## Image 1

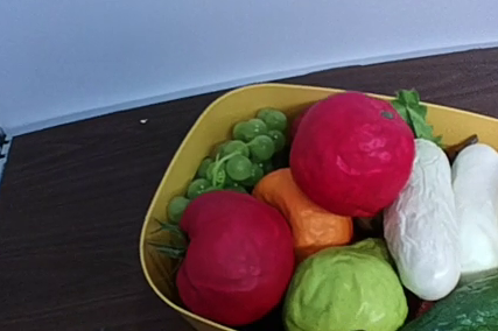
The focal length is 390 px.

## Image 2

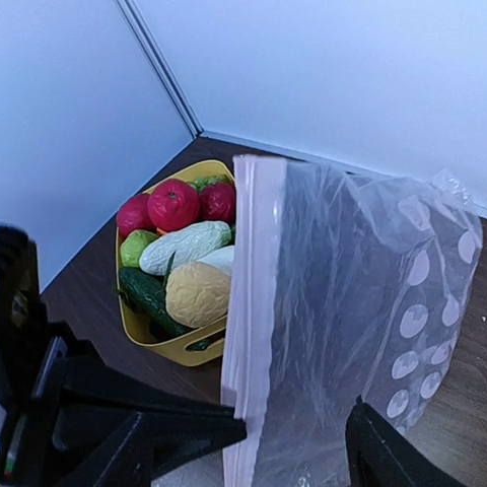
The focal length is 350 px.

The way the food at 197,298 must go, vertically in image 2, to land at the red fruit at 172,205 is up.
